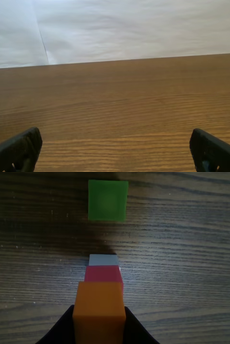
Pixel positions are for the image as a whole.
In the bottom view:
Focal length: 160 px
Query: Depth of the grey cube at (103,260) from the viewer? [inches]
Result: 5.5 inches
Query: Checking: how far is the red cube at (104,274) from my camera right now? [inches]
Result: 4.5 inches
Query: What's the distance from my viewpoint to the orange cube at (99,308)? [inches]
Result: 3.0 inches
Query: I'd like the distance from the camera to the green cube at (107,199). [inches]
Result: 4.1 inches
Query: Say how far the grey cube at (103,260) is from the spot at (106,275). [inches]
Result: 1.1 inches
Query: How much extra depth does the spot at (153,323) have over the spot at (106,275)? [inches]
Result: 3.1 inches
